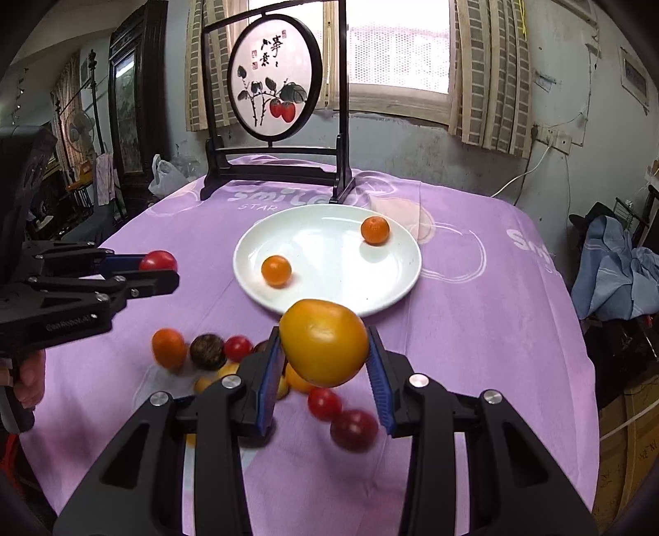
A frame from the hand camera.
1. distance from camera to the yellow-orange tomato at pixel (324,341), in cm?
10 centimeters
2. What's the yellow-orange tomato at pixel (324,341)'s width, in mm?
38 millimeters
